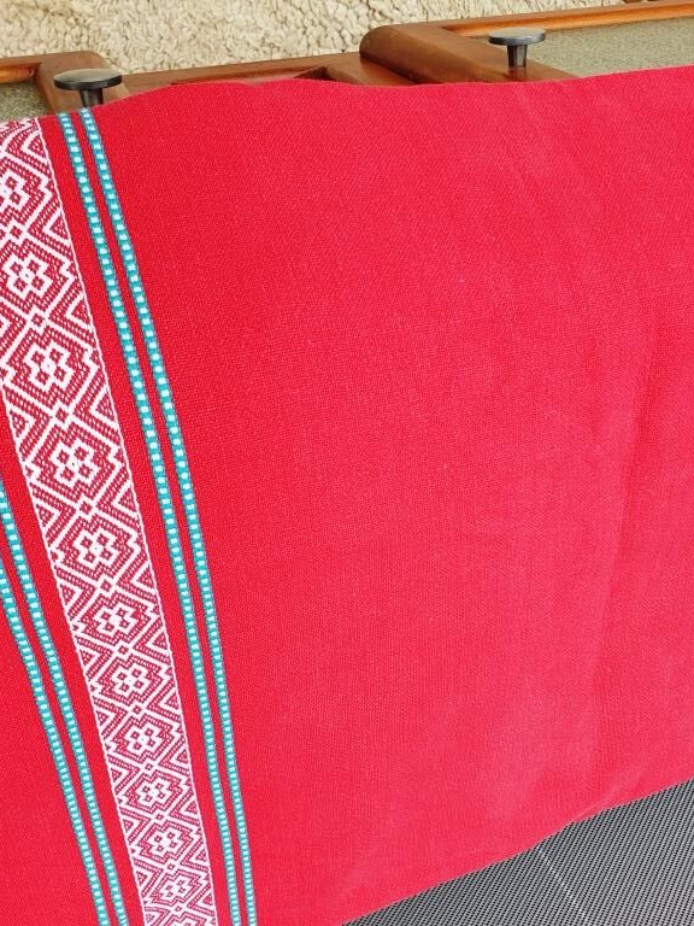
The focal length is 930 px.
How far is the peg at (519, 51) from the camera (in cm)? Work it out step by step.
Edge pixels: (487, 37), (545, 37)
True span ≈ 3.3 cm
Span in pixels = 545 - 487 = 58 px
Depth = focal length * true span / span in pixels = 930 * 3.3 / 58 = 52.9 cm
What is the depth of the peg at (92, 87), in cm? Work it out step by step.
Edge pixels: (54, 84), (123, 78)
True span ≈ 3.5 cm
Span in pixels = sqrt((123 - 54)^2 + (84 - 78)^2) = 69 px
Depth = focal length * true span / span in pixels = 930 * 3.5 / 69 = 47.2 cm
